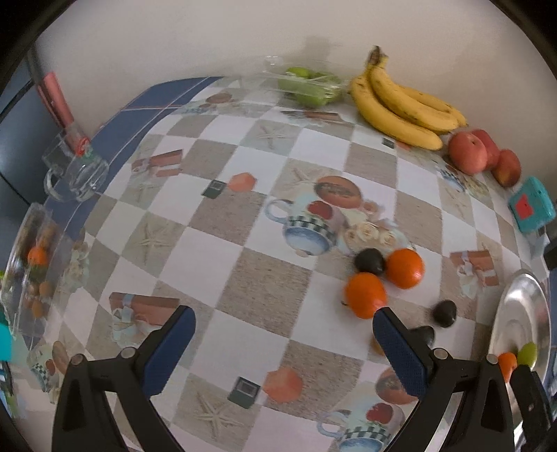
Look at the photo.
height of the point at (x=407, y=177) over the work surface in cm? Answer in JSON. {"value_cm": 0}
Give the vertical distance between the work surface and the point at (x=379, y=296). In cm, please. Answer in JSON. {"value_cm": 3}
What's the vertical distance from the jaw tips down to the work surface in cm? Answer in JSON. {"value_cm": 4}
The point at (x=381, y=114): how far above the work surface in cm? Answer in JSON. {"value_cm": 3}
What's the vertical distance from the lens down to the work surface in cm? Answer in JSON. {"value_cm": 17}
